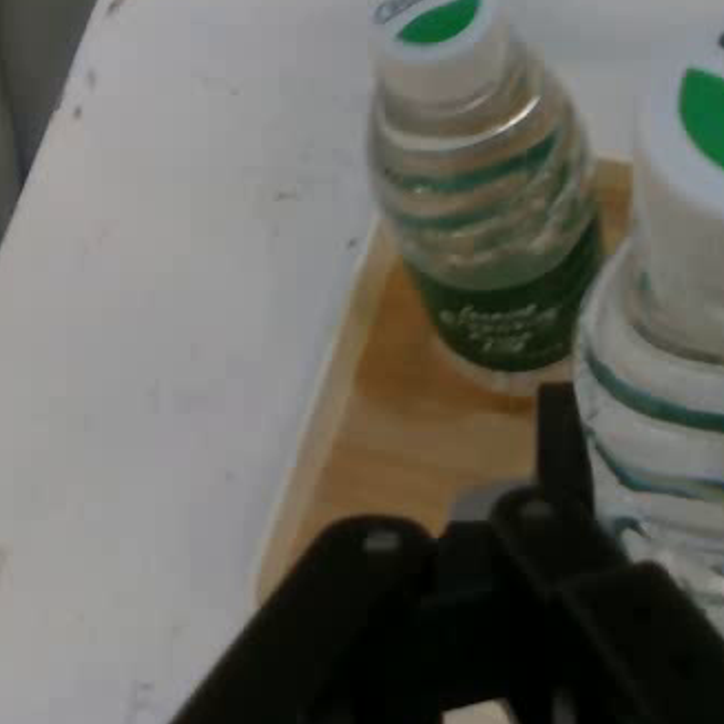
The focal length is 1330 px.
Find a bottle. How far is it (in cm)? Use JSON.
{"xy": [477, 147], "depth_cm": 32.2}
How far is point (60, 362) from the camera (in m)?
0.483
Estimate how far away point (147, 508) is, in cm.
45.3
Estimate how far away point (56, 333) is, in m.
0.488
